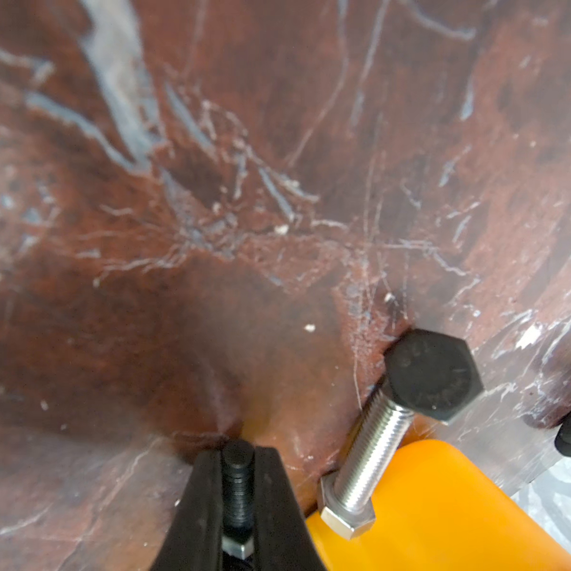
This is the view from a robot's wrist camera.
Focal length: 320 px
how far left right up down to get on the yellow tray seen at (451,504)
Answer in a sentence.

Shift it 8.7 centimetres right and 4.5 centimetres down.

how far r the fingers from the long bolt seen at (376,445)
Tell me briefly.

5.5 centimetres in a straight line.

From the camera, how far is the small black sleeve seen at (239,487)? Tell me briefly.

8.9 centimetres or so.

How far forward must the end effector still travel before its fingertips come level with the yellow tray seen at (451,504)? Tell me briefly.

Around 1.6 centimetres to go.

